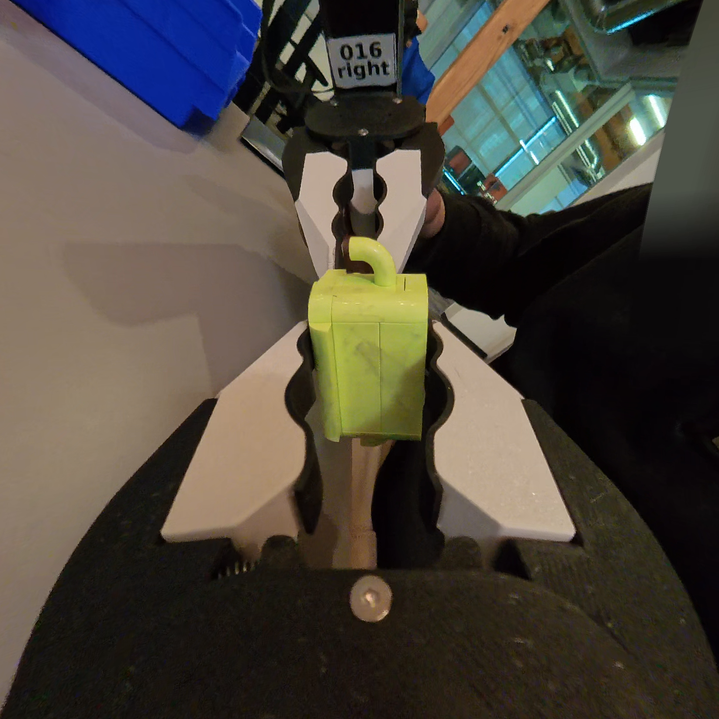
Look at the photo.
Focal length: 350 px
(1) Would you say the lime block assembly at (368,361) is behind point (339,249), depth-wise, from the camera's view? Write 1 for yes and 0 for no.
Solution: 0
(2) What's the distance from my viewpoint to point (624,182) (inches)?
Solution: 94.9 in
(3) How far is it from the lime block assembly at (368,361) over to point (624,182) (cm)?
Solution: 323.4 cm
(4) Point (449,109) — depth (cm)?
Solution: 229.0 cm
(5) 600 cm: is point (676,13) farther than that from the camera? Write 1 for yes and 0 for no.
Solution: 0
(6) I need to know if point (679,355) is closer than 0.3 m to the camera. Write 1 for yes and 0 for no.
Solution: 1
